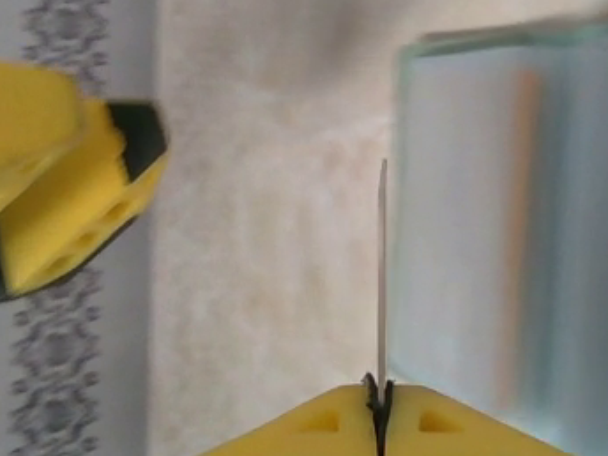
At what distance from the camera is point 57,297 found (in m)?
0.654

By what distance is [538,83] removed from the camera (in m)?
0.155

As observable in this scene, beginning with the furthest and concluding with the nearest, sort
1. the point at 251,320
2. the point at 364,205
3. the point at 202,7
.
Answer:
the point at 202,7, the point at 251,320, the point at 364,205

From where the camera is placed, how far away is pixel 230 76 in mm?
415

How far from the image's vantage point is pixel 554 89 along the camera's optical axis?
0.151 m

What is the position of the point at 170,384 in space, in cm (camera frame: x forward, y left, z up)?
(55.6, 10.0, -11.8)

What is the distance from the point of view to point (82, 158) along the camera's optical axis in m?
0.193

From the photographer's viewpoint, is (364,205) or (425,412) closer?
(425,412)

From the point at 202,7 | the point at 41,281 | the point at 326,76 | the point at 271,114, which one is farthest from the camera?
the point at 202,7

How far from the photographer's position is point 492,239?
0.559ft

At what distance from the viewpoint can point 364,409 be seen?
0.085m

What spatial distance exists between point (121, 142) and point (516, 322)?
0.368 feet

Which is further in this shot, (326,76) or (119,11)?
(119,11)

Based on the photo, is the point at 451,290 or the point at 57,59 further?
the point at 57,59

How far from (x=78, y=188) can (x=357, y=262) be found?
4.25 inches

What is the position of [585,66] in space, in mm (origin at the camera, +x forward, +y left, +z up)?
(146, -62, 36)

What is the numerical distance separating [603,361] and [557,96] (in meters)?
0.059

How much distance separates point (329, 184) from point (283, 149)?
2.23 inches

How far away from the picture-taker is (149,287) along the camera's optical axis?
2.241ft

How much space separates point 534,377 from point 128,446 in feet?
1.915

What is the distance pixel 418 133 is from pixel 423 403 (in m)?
0.128

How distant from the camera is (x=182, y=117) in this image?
524 mm

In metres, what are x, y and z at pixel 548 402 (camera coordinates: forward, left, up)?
(0.160, -0.057, -0.040)
